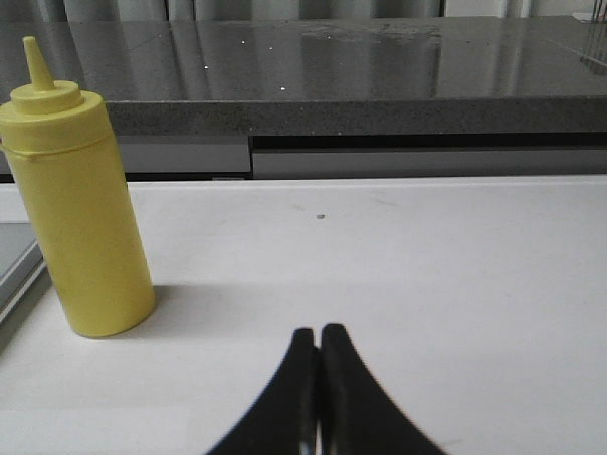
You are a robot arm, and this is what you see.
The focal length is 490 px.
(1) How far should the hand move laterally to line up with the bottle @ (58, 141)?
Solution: 15.0 cm to the left.
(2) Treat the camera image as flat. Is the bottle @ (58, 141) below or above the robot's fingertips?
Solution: Above.
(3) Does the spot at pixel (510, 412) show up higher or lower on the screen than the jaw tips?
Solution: Lower.
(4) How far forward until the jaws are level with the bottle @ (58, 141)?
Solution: 18.1 cm.
